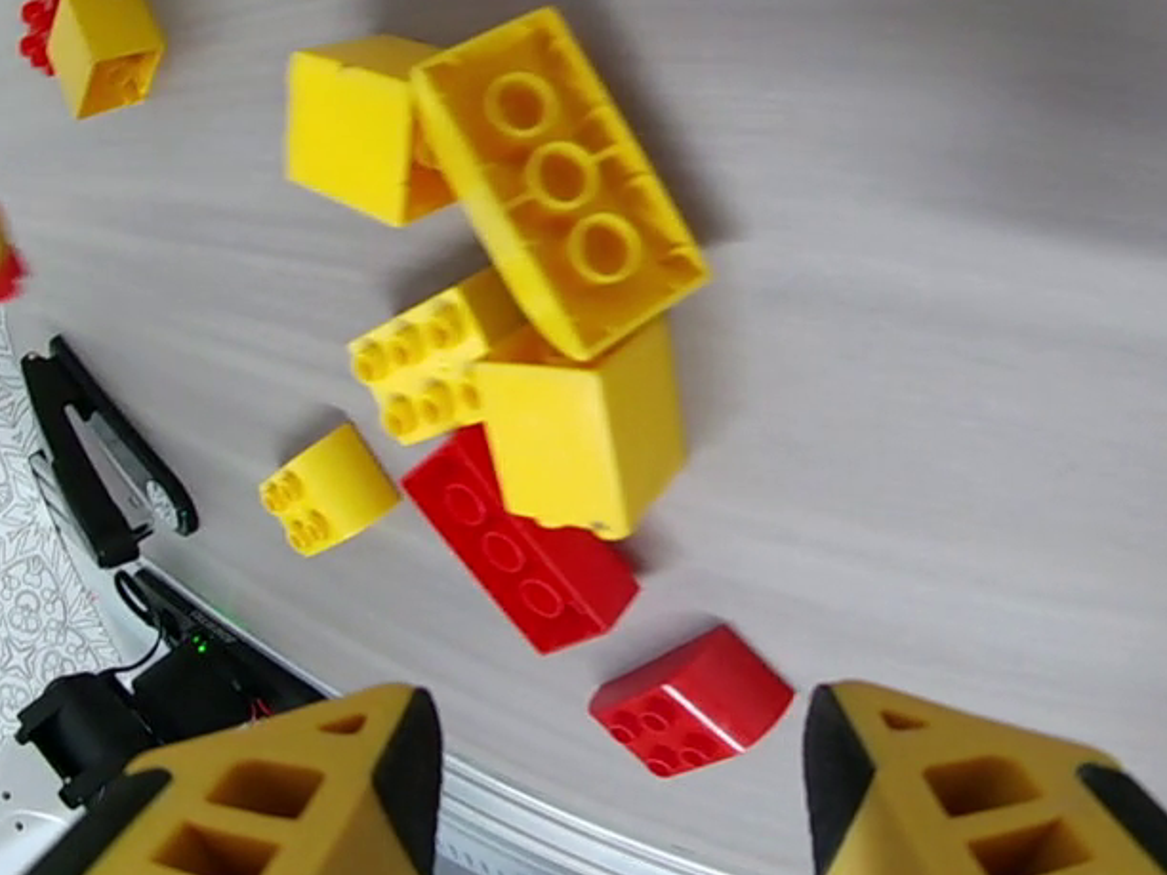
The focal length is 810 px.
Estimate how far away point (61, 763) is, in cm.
27.9
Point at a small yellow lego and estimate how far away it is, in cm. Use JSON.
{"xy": [103, 39], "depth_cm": 21.2}
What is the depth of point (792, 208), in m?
0.156
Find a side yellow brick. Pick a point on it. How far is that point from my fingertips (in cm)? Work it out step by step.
Where the fingertips would meet: pixel (653, 726), depth ~ 9.0 cm
Side yellow brick: pixel (584, 437), depth ~ 16.1 cm
Ahead = object depth - fingertip depth = 16.1 - 9.0 = 7.1 cm
Right of the fingertips ~ -1.2 cm
Down from the fingertips ~ -2.7 cm
Total distance = sqrt(ahead**2 + right**2 + down**2) = sqrt(7.1**2 + (-1.2)**2 + (-2.7)**2) = 7.7 cm
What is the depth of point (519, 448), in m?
0.172
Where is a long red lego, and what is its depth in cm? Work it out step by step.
Pixel: (557, 582)
Edges: (442, 449), (606, 632)
Apparent size = sqrt((606 - 442)**2 + (632 - 449)**2) = 246 px
Actual size ~ 6.3 cm
Distance = focal length * actual size / apparent size = 810 * 6.3 / 246 = 20.7 cm
